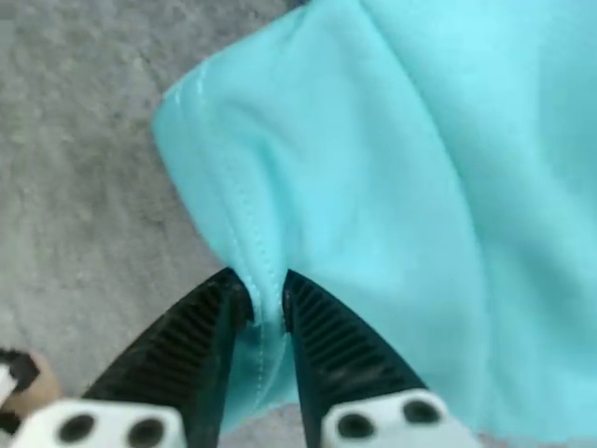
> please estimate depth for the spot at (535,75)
About 9.3 centimetres.
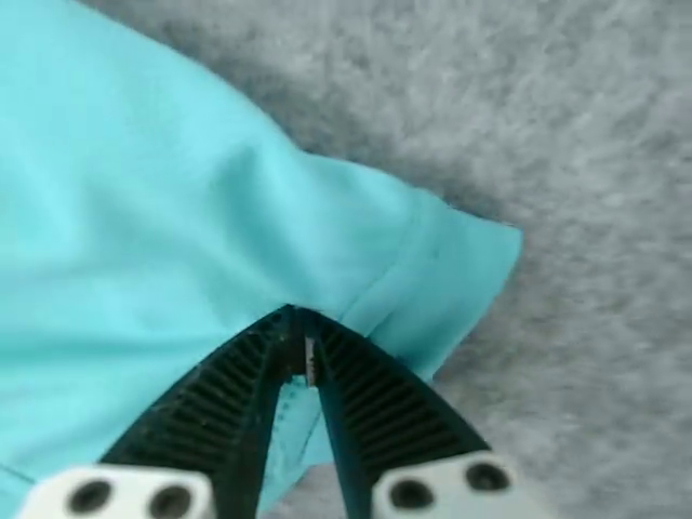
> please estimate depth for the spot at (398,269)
About 11.0 centimetres.
